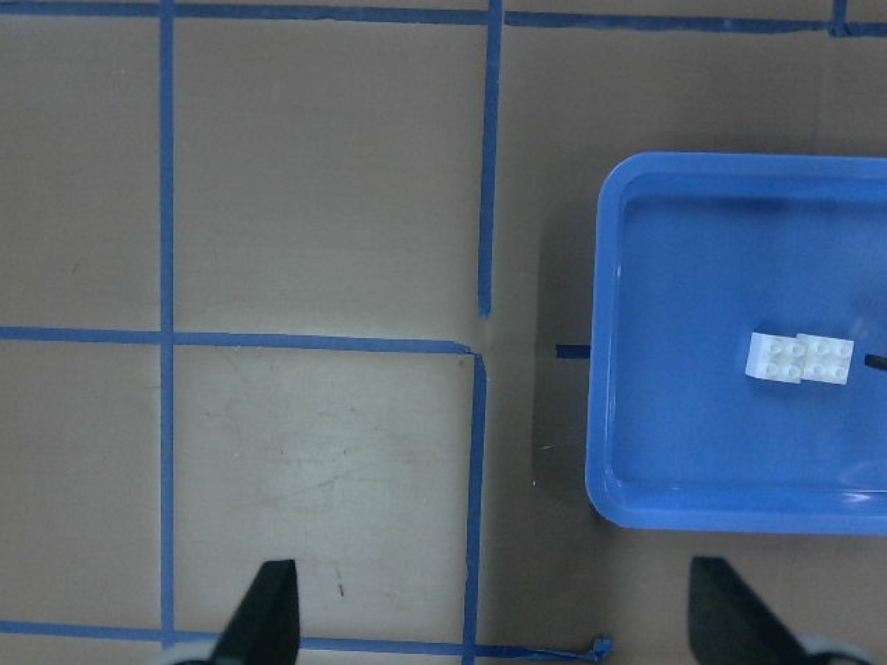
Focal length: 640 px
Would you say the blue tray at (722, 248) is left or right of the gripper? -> right
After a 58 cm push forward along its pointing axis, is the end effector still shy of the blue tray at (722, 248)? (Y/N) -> N
